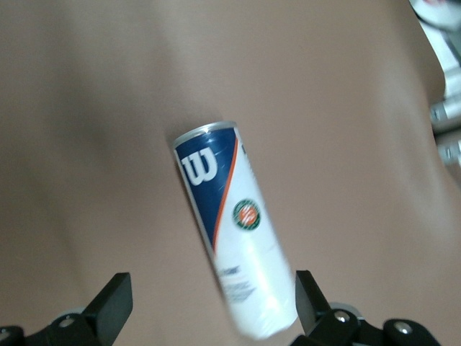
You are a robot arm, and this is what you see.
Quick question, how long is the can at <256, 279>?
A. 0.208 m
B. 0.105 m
A
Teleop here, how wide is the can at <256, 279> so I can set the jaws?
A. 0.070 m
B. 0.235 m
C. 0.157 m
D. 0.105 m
A
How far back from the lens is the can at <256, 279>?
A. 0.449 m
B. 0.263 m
B
